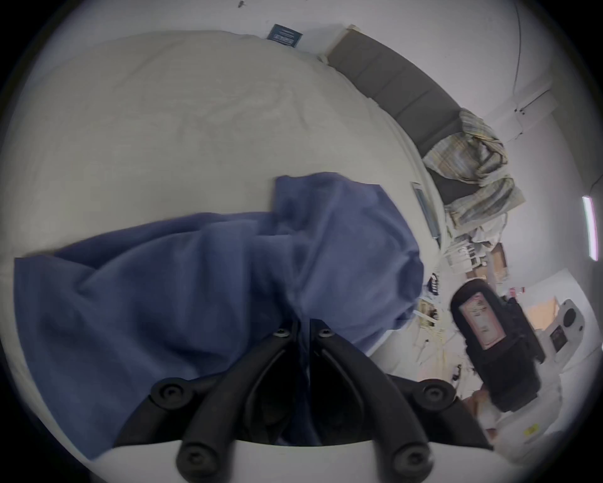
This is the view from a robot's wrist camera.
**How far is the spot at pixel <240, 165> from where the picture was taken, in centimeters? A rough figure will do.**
16 centimeters, roughly.

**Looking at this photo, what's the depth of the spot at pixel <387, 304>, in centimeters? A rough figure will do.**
Somewhere near 16 centimeters.

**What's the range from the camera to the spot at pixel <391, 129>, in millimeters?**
The camera is 495 millimeters from the spot at pixel <391, 129>.

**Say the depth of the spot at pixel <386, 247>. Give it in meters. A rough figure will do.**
0.17 meters from the camera.

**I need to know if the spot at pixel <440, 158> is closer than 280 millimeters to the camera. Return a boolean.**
False

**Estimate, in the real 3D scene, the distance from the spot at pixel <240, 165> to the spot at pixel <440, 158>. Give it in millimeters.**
Straight line: 628 millimeters.

